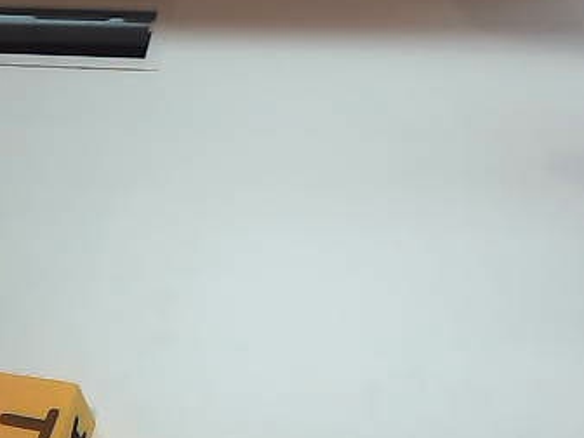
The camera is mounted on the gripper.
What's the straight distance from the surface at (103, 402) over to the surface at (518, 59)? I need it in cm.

It's about 44.0 centimeters.

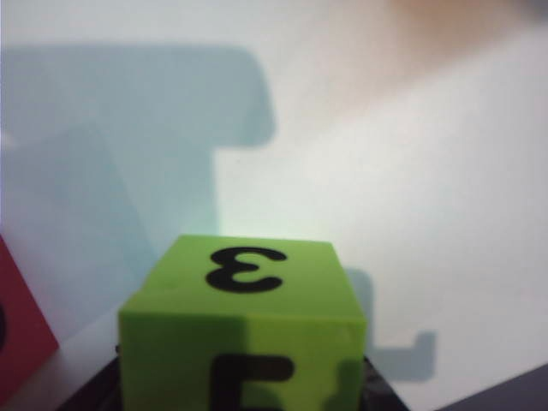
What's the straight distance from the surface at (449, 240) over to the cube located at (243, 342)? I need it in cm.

It's about 8.1 centimeters.

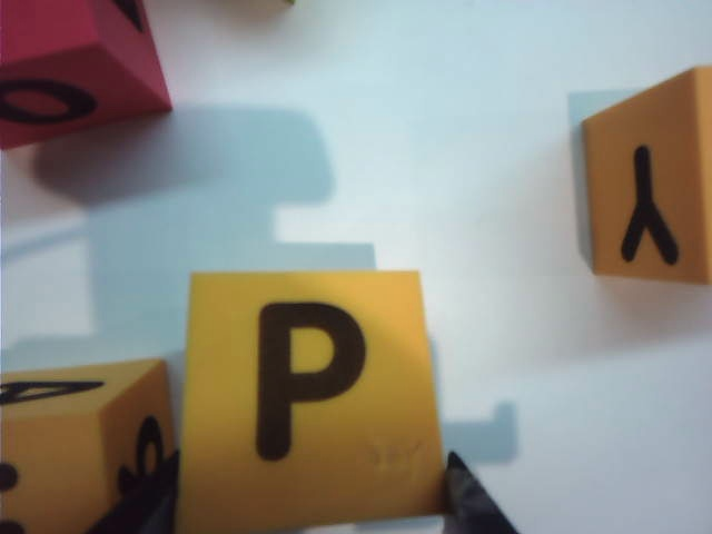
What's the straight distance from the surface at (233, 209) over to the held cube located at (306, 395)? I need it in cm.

It's about 7.8 centimeters.

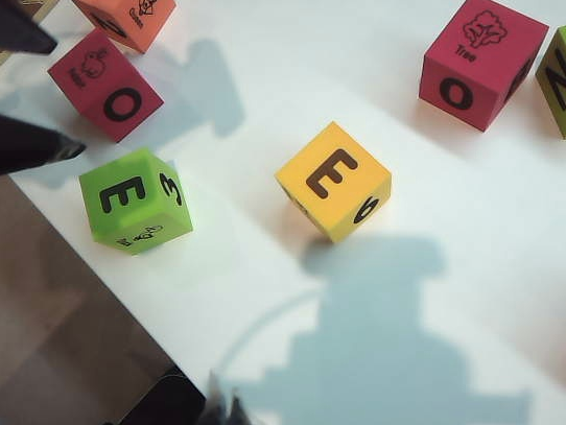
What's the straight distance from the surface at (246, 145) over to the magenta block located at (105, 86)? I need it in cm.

It's about 10.8 centimeters.

